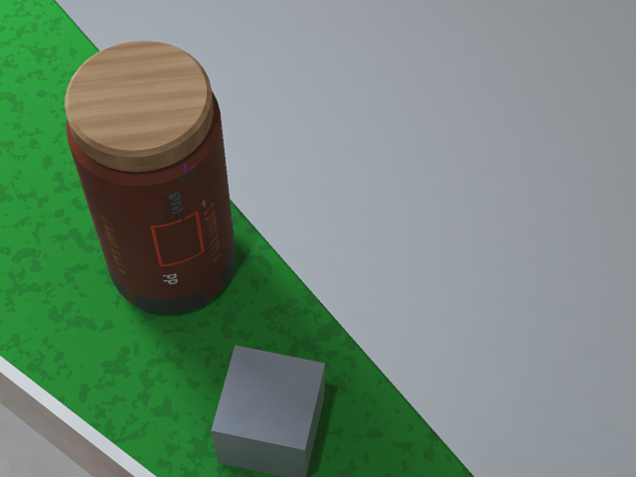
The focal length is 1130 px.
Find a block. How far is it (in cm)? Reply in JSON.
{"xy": [268, 412], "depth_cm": 52.6}
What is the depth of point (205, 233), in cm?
54.4
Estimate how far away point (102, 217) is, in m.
0.53
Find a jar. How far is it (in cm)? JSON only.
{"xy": [153, 173], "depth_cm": 48.9}
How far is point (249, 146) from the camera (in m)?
1.50
